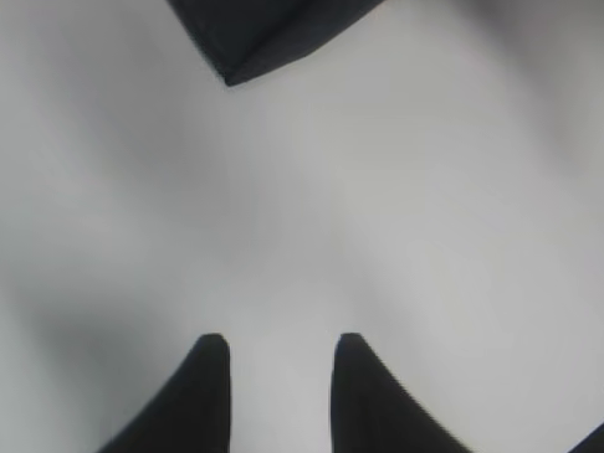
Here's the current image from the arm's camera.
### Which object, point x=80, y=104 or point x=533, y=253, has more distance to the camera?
Point x=533, y=253.

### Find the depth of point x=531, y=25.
Roughly 28.9 centimetres.

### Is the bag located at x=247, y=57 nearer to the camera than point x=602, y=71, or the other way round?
The bag located at x=247, y=57.

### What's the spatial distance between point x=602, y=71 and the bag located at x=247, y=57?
Roughly 17.8 centimetres.

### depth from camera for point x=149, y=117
Roughly 24.1 centimetres.

